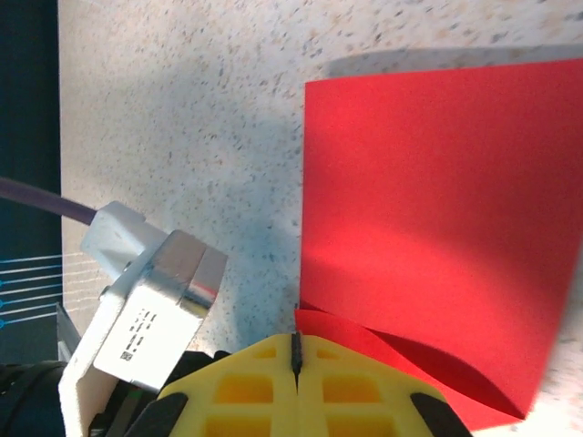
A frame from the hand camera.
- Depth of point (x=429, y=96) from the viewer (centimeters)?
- 11.7 cm
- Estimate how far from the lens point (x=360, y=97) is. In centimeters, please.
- 13.3 cm
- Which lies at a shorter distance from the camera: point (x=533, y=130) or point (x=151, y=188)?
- point (x=533, y=130)
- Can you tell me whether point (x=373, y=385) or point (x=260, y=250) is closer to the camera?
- point (x=373, y=385)
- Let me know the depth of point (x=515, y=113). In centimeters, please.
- 10.1 cm
